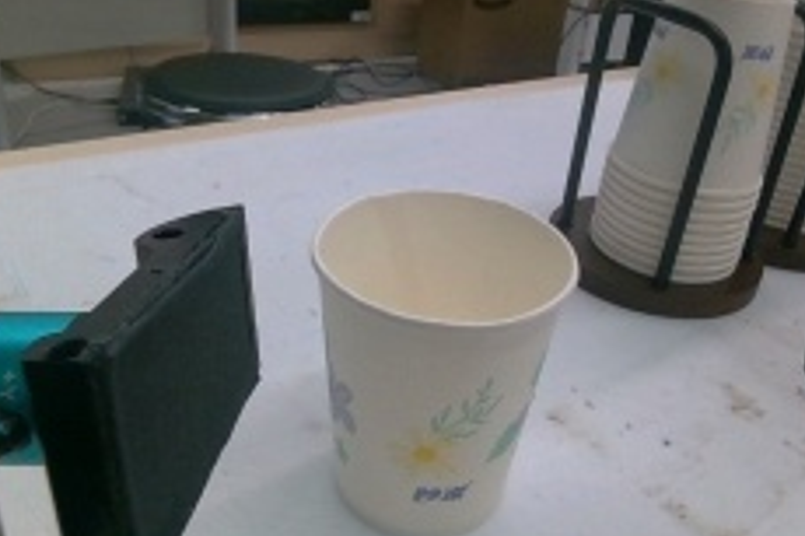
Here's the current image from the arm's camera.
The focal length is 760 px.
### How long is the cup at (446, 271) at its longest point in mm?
97 mm.

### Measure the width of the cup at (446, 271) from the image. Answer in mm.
53 mm.

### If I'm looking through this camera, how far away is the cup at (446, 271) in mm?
232 mm.

